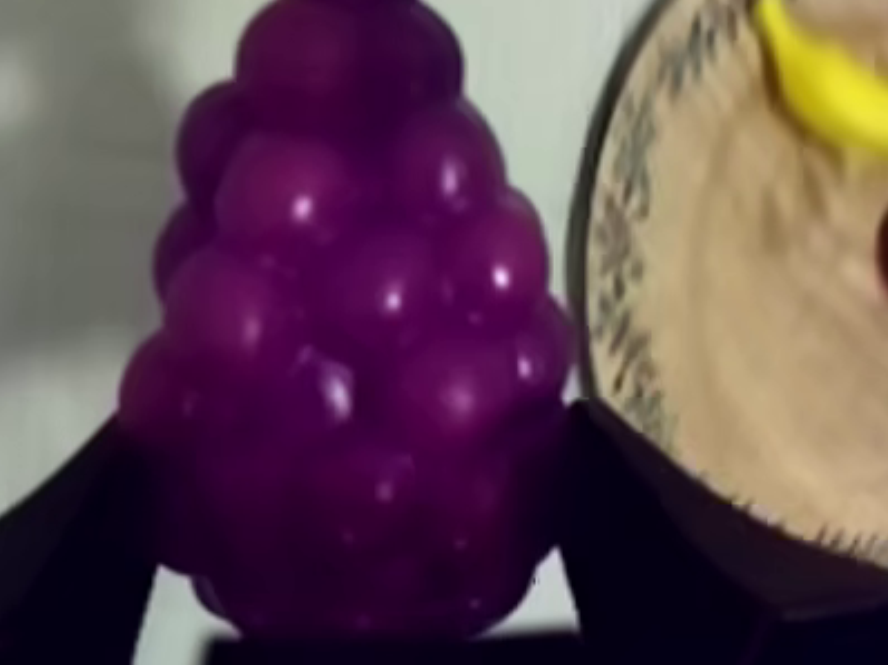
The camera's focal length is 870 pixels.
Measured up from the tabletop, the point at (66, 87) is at 0.0 centimeters.
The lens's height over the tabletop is 33.0 centimeters.
